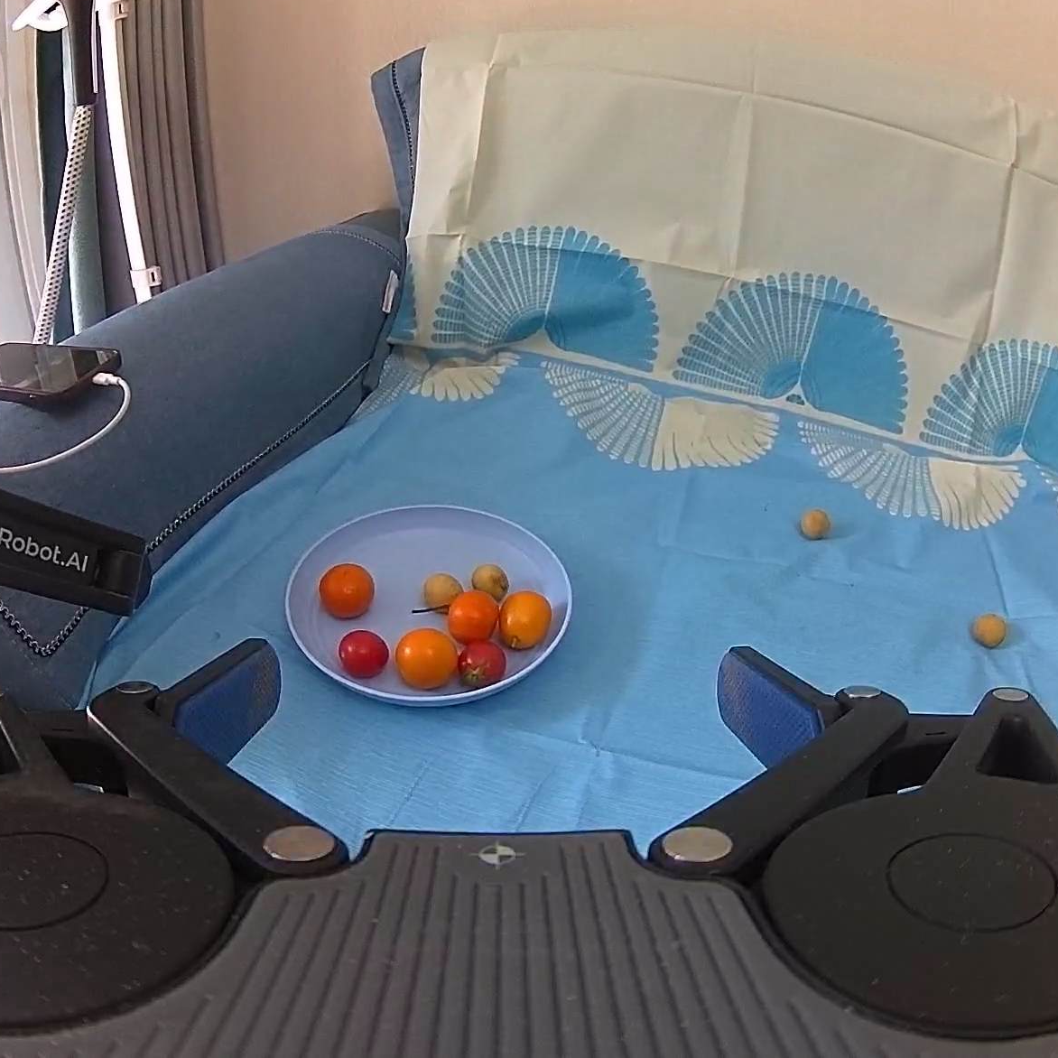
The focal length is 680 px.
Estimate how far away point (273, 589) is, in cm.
47.5
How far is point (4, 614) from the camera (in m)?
0.321
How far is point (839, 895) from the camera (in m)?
0.046
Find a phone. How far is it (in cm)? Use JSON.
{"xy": [18, 371], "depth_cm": 41.1}
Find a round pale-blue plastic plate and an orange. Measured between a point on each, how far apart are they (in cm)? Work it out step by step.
Round pale-blue plastic plate: at (399, 546), depth ≈ 51.2 cm
Orange: at (424, 652), depth ≈ 39.6 cm
Gap across the image ≈ 6.3 cm
Depth gap = 51.2 - 39.6 = 11.6 cm
Total distance = √(gap across the image² + depth gap²) = √(6.3² + 11.6²) = 13.2 cm
